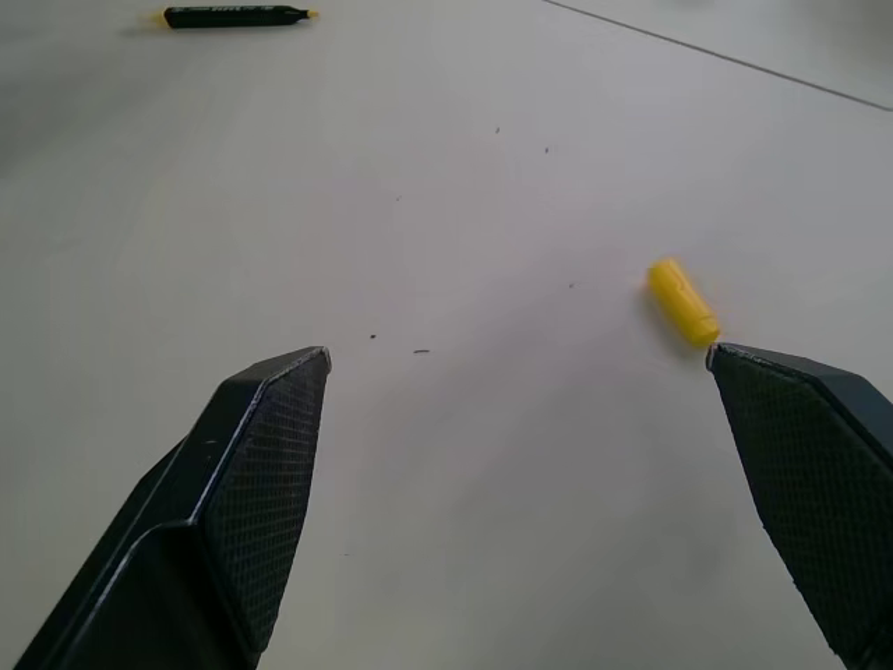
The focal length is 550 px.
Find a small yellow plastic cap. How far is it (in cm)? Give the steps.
Location: (674, 292)
Edges: (667, 314), (697, 293)
Span in the image = √((697 − 667)² + (314 − 293)²) = 37 px
True span ≈ 1.2 cm
Distance from the camera = focal length × true span ÷ span in the image = 550 × 1.2 ÷ 37 = 17.8 cm
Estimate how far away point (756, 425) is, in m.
0.086
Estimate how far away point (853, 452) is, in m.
0.065
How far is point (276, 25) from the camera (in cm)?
35.8
